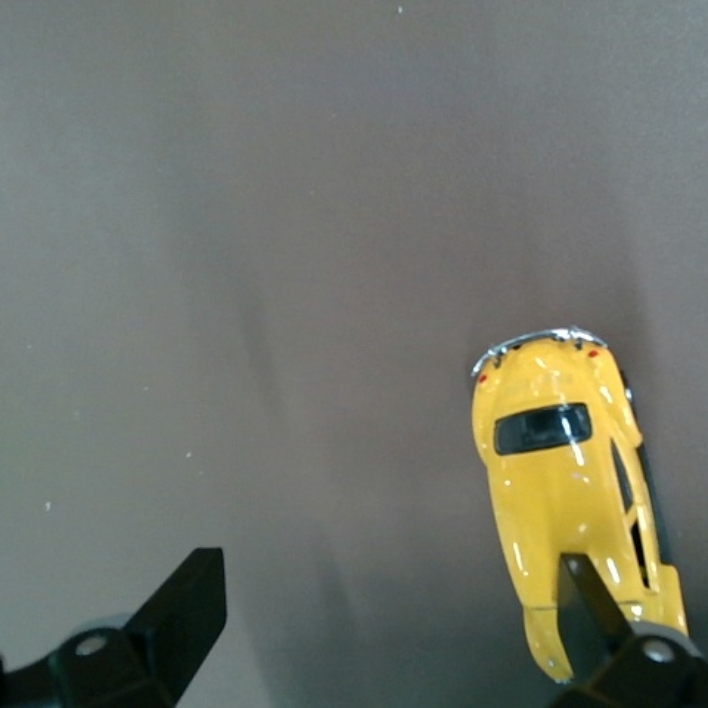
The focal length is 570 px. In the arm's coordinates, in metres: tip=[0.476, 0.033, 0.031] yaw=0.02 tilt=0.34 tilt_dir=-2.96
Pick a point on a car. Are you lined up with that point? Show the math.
Car: at (564, 472)
Going straight down, the gripper lands at: (437, 510)
Offset right in the picture ≈ 0.046 m
Offset up in the picture ≈ 0.031 m
Picture right, in the arm's axes = (cos(yaw), sin(yaw)) = (cos(0.02), sin(0.02)) = (1.000, 0.020)
Picture up, in the arm's axes = (-sin(yaw), cos(yaw)) = (-0.020, 1.000)
Move = offset right × picture right + offset up × picture up = 0.046 × (1.000, 0.020) + 0.031 × (-0.020, 1.000) = (0.045, 0.032) m
Target = tip + move = (0.476, 0.033) + (0.045, 0.032) = (0.521, 0.065) m
Distance to move = √(0.045² + 0.032²) = 0.055 m
Lined up (within 0.02 m)? 0.055 ≥ 0.02, so no
